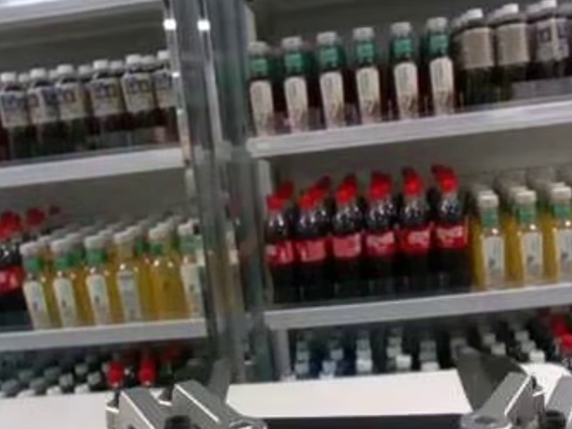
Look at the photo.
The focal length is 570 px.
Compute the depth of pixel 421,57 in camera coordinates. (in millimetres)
approximately 1154mm

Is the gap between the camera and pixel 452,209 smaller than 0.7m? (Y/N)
N

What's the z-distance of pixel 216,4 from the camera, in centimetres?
approximately 114.9cm

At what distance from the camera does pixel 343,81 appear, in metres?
approximately 1.181m

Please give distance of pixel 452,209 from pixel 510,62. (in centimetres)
approximately 30.9cm

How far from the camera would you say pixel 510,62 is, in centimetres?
approximately 110.5cm

